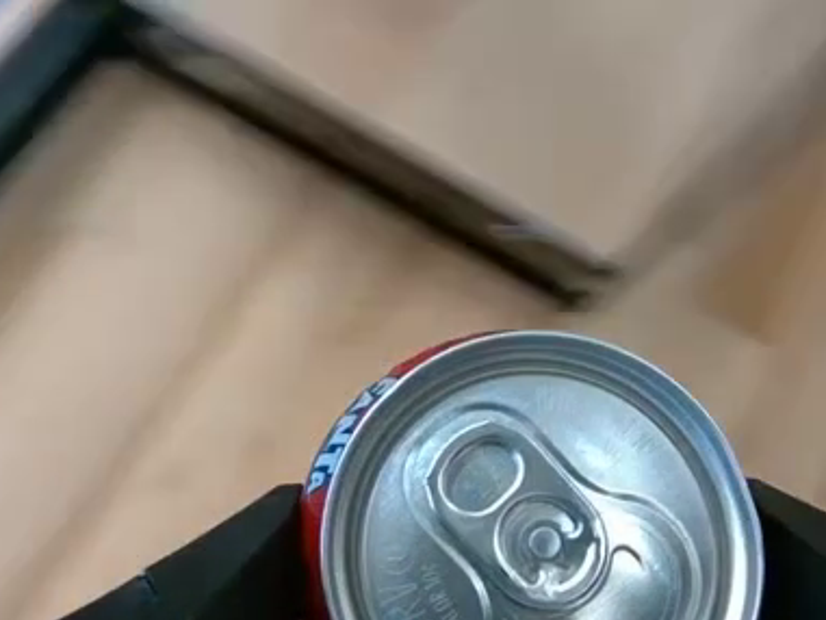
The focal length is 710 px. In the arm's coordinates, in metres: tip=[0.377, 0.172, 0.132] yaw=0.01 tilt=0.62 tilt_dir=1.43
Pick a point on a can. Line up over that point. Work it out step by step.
Can: pixel (532, 534)
Going straight down, the gripper lands at: (518, 519)
Gap right in the picture ≈ -0.004 m
Gap up in the picture ≈ -0.005 m
Picture right, in the arm's axes = (cos(yaw), sin(yaw)) = (cos(0.01), sin(0.01)) = (1.000, 0.010)
Picture up, in the arm's axes = (-sin(yaw), cos(yaw)) = (-0.010, 1.000)
Move = gap right · picture right + gap up · picture up = -0.004 · (1.000, 0.010) + (-0.005) · (-0.010, 1.000) = (-0.004, -0.005) m
Target = tip + move = (0.377, 0.172) + (-0.004, -0.005) = (0.373, 0.167) m
Length of the move = √((-0.004)² + (-0.005)²) = 0.006 m
Lined up before moving (within 0.02 m)? 0.006 < 0.02, so yes
